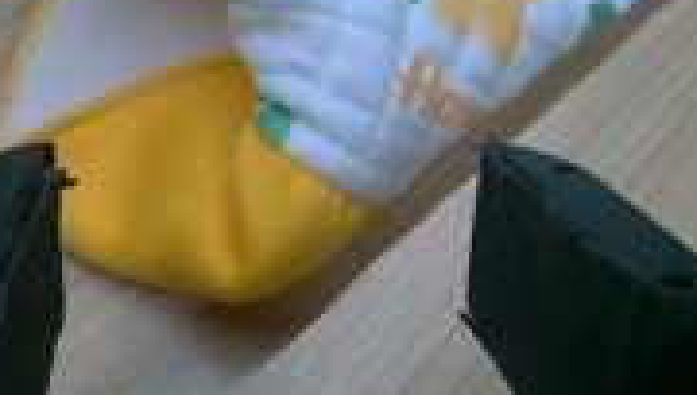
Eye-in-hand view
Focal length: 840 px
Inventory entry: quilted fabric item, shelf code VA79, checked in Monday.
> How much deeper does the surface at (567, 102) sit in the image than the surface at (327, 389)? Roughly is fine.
About 33 millimetres.
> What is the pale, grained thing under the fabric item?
A wood-look surface
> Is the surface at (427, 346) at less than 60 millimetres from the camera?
no
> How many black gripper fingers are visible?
Two
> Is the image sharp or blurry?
Somewhat blurry
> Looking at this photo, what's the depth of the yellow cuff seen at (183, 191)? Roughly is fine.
133 millimetres or so.
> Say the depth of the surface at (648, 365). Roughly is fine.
It's roughly 77 millimetres from the lens.
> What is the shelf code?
The shelf code is VA79.
